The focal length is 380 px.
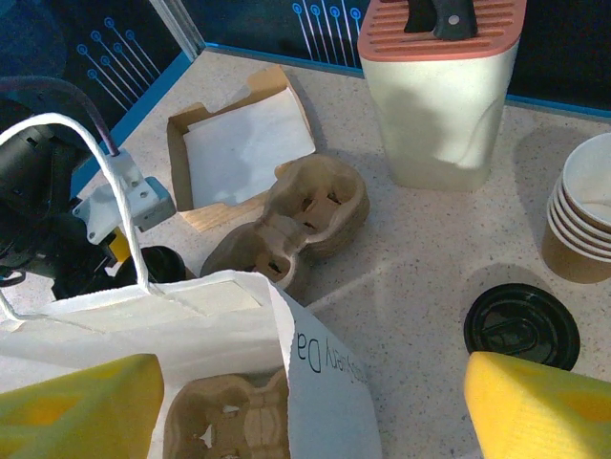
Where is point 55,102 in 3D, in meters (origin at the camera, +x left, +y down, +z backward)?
(0.455, -0.236, -0.670)

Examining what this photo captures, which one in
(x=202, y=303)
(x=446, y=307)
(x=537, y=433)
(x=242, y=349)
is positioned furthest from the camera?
(x=446, y=307)

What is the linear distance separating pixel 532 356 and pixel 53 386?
373 mm

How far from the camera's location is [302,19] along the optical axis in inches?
24.21

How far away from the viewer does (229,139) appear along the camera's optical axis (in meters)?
0.614

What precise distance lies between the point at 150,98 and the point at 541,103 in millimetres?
711

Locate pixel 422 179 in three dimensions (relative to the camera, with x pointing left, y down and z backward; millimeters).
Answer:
(-140, -65, -452)

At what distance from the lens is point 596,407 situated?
70 millimetres

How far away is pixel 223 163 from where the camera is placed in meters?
0.591

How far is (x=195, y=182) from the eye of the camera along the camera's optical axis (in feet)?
1.941

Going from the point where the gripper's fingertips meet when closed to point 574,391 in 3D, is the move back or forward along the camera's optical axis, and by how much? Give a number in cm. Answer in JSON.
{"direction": "back", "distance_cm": 2.3}

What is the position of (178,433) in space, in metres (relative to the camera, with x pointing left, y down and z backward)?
(0.129, 0.201, -0.372)

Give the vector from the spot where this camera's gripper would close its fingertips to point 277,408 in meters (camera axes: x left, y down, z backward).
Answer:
(0.030, 0.133, -0.263)

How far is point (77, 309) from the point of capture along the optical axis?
19.9cm

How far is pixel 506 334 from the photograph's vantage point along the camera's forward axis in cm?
34.6

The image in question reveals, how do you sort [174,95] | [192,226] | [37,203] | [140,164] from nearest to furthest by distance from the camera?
[37,203], [192,226], [140,164], [174,95]

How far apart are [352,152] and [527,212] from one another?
236mm

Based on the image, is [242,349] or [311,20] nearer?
[242,349]

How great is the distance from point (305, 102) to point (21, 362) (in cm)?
50.9

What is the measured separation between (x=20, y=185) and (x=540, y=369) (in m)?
0.302

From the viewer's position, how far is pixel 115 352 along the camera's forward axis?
0.923 feet

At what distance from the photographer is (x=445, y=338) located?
0.384m

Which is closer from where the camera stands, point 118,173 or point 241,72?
point 118,173

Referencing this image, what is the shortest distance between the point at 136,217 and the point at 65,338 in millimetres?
124

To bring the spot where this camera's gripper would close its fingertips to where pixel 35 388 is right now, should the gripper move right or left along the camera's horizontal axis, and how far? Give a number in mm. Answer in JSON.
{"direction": "left", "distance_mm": 54}

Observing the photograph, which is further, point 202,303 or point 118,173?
point 118,173

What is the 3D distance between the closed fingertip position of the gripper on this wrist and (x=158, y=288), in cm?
12.3
